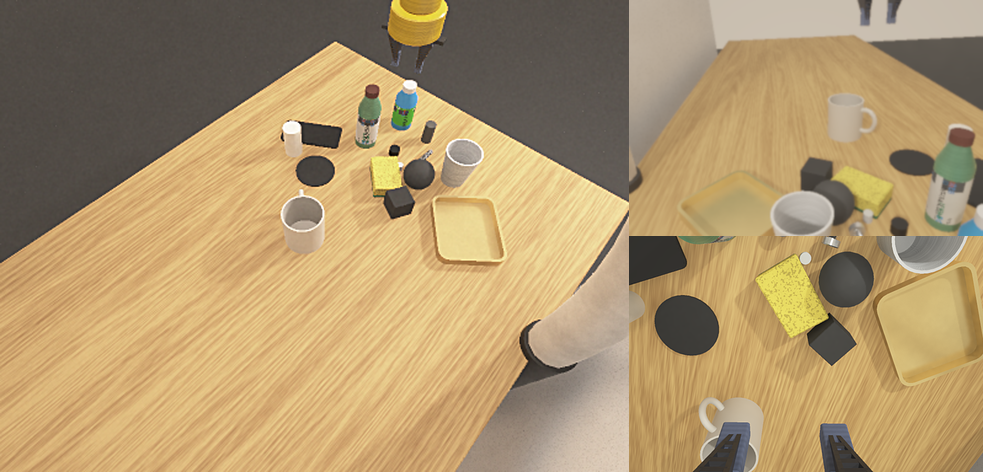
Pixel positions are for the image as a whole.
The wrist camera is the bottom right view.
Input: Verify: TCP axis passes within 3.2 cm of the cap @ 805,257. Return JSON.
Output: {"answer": false}
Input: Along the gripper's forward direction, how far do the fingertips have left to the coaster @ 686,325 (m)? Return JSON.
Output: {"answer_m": 0.277}
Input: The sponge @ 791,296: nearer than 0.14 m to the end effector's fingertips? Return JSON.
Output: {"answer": false}
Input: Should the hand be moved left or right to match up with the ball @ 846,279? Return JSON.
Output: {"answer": "right"}
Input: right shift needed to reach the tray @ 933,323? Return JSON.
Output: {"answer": true}
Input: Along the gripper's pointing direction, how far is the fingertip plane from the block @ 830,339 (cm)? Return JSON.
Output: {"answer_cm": 23.6}
